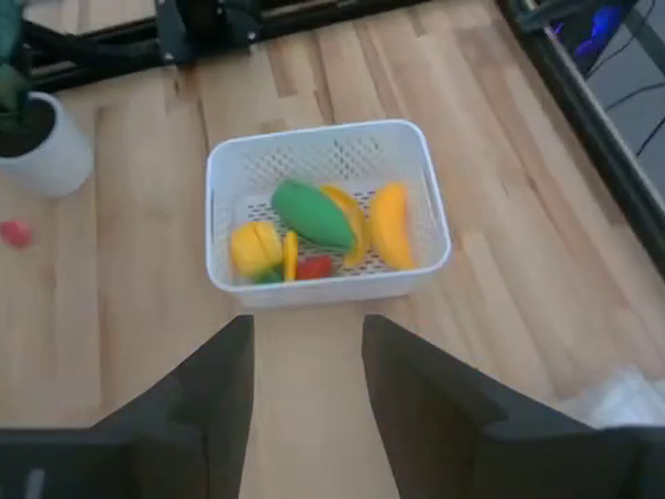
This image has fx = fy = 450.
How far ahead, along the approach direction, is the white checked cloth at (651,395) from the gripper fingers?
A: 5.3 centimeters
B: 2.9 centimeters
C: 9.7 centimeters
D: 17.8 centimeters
D
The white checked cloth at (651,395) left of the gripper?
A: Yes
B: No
B
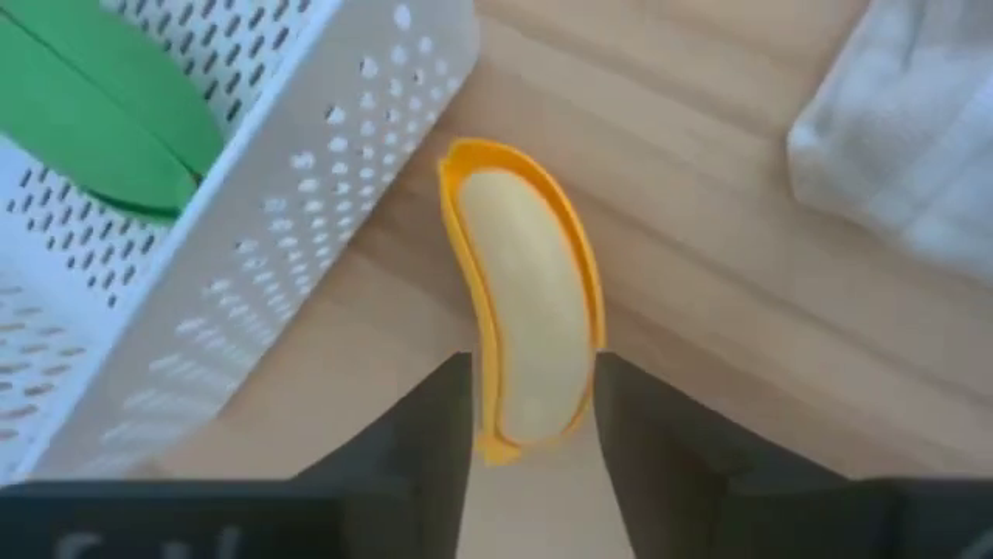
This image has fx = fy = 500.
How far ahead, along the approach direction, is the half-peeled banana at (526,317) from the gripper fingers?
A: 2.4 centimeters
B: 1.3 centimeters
A
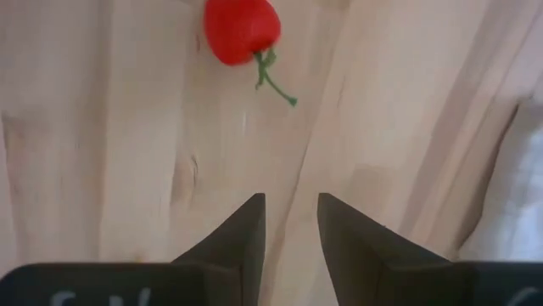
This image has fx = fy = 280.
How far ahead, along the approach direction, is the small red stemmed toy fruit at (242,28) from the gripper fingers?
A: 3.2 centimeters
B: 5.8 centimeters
B
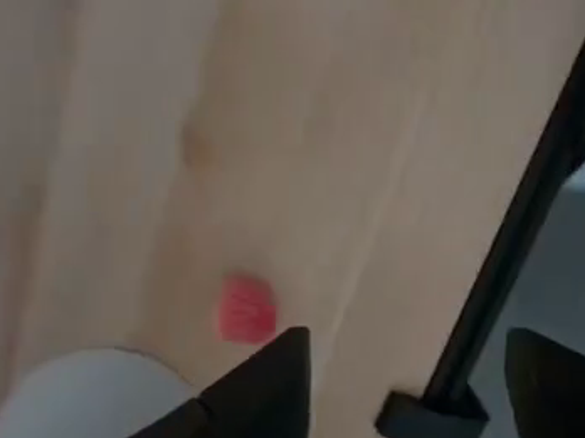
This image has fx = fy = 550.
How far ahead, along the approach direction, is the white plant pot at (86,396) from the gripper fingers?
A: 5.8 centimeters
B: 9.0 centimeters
B
